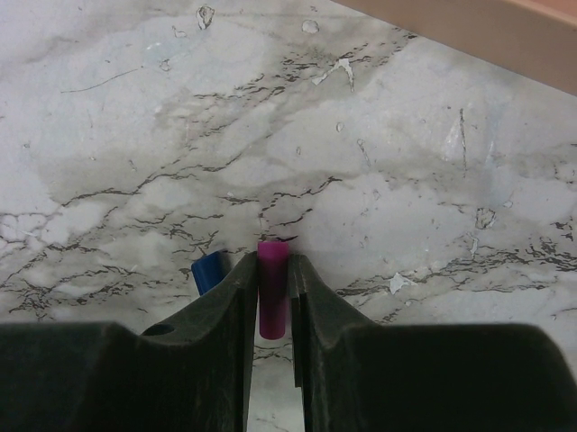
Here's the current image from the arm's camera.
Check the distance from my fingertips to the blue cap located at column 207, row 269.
2.8 cm.
